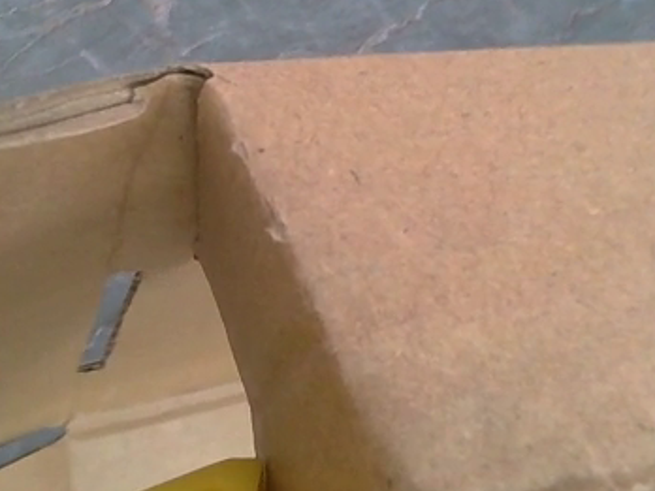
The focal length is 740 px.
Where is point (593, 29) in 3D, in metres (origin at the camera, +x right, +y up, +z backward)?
(0.134, 0.109, -0.379)

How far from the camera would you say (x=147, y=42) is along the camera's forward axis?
28.8 centimetres

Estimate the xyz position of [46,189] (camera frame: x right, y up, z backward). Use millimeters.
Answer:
(-33, 7, -85)

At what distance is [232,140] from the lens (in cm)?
7.9

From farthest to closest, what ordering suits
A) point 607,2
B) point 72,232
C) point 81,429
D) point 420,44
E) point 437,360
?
point 607,2, point 420,44, point 81,429, point 72,232, point 437,360

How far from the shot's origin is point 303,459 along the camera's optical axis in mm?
73

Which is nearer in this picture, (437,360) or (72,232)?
(437,360)

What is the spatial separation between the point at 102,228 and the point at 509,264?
0.182ft

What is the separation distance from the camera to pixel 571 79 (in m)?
0.099

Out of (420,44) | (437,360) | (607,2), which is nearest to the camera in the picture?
(437,360)

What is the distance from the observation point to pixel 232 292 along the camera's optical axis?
0.089 meters

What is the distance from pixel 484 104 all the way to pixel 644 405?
0.042m

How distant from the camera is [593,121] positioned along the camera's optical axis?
0.304 ft

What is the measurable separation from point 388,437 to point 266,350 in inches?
1.03

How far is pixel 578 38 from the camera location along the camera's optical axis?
37.2 centimetres

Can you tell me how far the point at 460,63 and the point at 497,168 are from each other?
2.1 cm

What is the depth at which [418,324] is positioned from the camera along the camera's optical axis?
6.5 centimetres

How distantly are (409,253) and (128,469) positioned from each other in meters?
0.173

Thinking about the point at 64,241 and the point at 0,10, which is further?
the point at 0,10

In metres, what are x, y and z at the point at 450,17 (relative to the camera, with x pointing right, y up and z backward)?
(0.057, 0.107, -0.348)

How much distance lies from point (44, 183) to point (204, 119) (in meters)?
0.020

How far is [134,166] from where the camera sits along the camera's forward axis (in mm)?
90

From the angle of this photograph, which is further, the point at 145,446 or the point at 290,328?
the point at 145,446
